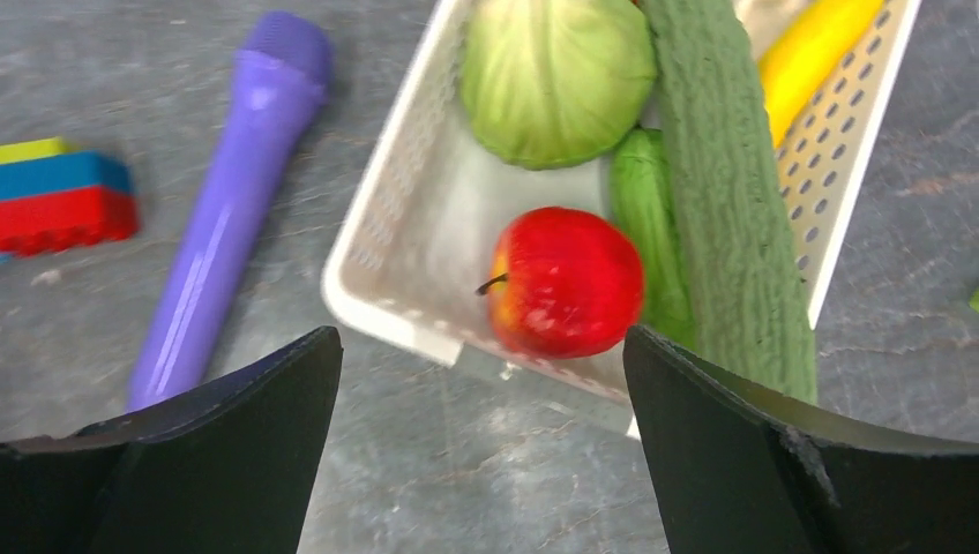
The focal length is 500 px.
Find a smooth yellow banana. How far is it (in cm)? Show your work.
Position in the image: (815, 46)
Edges: (781, 36), (829, 73)
Size in pixels = sqrt((829 - 781)^2 + (73 - 36)^2) = 61 px
Actual size ≈ 3.2 cm
Distance from the camera = focal length * actual size / size in pixels = 500 * 3.2 / 61 = 26.2 cm
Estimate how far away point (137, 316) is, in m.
0.281
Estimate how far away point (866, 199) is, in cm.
31.8
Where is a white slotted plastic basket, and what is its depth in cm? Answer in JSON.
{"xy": [386, 219], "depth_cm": 24.7}
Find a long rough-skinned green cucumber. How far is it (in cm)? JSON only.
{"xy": [722, 195], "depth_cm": 22.2}
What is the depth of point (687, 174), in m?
0.235
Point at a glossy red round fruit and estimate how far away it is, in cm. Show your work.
Position in the image: (568, 283)
Edges: (495, 257), (636, 320)
Size in pixels = sqrt((636 - 495)^2 + (320 - 257)^2) = 154 px
Actual size ≈ 7.3 cm
Distance from the camera = focal length * actual size / size in pixels = 500 * 7.3 / 154 = 23.7 cm
